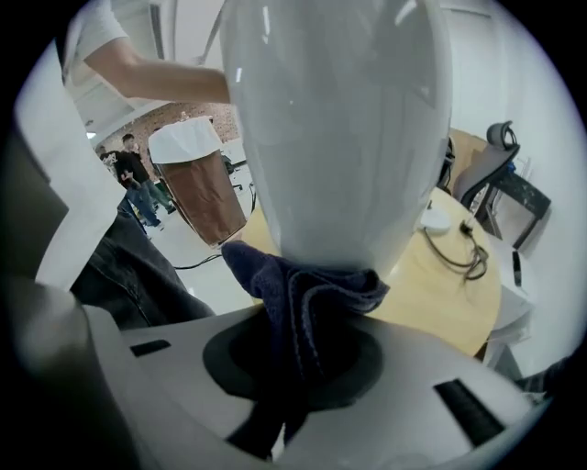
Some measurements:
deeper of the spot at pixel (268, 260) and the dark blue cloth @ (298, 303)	spot at pixel (268, 260)
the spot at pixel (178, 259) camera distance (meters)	1.188
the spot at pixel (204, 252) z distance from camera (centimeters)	122.0
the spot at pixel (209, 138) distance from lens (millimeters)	683
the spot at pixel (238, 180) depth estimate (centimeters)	259.6
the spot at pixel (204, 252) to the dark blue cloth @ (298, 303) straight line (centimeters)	146.5
